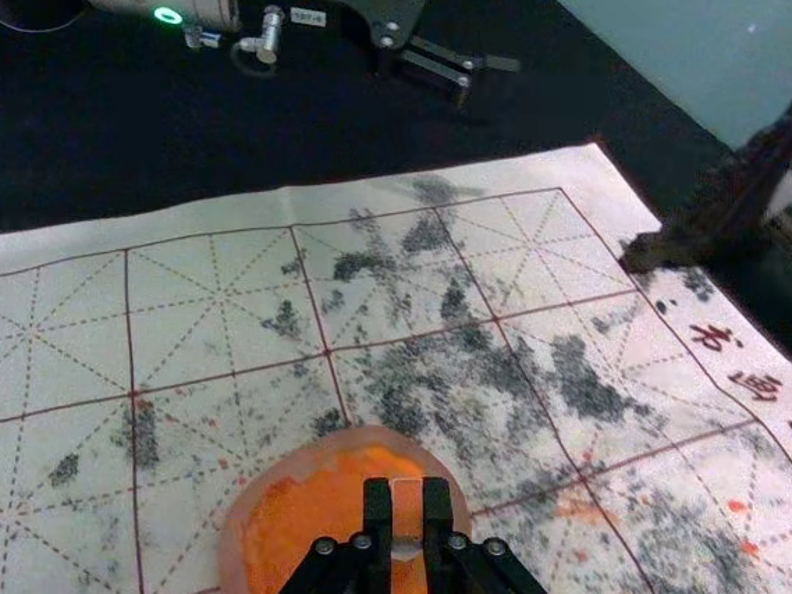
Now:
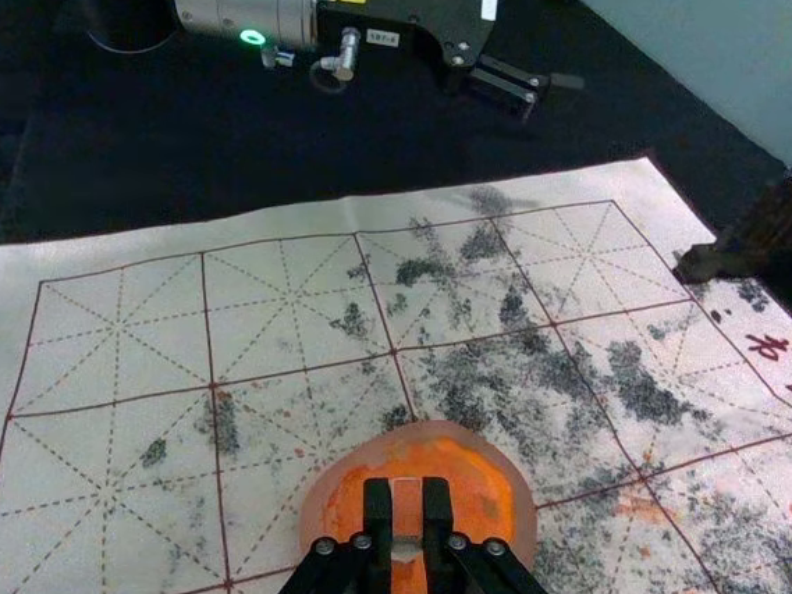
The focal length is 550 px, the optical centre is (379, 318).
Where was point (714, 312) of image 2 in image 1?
[659, 302]
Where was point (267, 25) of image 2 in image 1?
[182, 3]
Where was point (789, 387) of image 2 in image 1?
[732, 378]
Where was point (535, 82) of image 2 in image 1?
[468, 65]
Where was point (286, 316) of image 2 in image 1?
[214, 316]
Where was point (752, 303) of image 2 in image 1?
[697, 293]
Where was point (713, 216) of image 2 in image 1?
[660, 203]
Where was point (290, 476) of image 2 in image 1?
[212, 490]
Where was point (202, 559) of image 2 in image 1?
[114, 585]
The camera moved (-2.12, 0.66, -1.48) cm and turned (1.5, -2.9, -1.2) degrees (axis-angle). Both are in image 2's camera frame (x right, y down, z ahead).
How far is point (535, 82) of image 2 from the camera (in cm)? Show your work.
Same point in image 1: (468, 65)
Lens distortion: small
Without the rotation = (468, 65) rotated by (-1.5, 2.9, 1.2) degrees = (501, 82)
Shift in x = 501 - 535 = -34 px
Pixels from centre = 501 - 379 = 122 px
Depth = (focal length × move right - pixels from centre × move ahead) / shift = (550 × (-2.12) - 122 × (-1.48)) / (-34) = (-1166 - (-180.56)) / (-34) = -985.44 / (-34) = 29.0 cm
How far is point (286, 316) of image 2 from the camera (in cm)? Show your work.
Same point in image 1: (214, 316)
Lens distortion: small
Without the rotation = (214, 316) rotated by (-1.5, 2.9, 1.2) degrees = (244, 327)
Shift in x = 244 - 286 = -42 px
Pixels from centre = 244 - 379 = -135 px
Depth = (focal length × move right - pixels from centre × move ahead) / shift = (550 × (-2.12) - (-135) × (-1.48)) / (-42) = (-1166 - 199.8) / (-42) = -1365.8 / (-42) = 32.5 cm
